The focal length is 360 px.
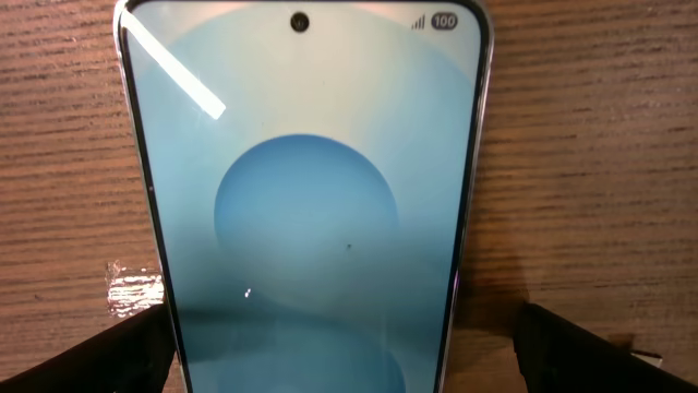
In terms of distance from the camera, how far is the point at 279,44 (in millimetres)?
69

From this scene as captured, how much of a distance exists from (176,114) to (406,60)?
1.89 inches

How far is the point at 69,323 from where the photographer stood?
0.101 metres

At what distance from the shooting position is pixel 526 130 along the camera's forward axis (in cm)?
8.1

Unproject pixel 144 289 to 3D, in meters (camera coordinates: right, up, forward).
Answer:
(-0.056, -0.025, 0.097)

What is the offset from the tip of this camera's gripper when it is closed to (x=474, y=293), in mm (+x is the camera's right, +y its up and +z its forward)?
(35, 8, 1)

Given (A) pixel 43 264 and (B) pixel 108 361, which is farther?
(A) pixel 43 264

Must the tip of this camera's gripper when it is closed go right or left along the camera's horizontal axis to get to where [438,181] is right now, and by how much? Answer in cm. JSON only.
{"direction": "right", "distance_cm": 2.1}

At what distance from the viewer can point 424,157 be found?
0.076m

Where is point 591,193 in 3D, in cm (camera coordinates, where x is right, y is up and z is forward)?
(6.0, 0.1, 8.6)

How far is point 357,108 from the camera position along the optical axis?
7.2cm

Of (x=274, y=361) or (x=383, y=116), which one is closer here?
(x=383, y=116)

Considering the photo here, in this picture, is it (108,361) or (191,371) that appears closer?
(108,361)

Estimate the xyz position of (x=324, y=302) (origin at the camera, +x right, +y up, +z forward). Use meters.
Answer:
(-0.006, -0.026, 0.087)

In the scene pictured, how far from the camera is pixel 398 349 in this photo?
0.307 ft

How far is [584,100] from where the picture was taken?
0.080m

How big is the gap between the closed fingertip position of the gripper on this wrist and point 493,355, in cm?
4.6

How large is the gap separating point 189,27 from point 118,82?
25 mm

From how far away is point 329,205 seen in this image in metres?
0.078

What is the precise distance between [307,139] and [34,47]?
0.063 meters

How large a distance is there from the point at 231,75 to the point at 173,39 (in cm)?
1.3

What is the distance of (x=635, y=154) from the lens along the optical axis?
83 millimetres

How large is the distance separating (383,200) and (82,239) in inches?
3.12

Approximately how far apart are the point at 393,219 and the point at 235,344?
0.052 m
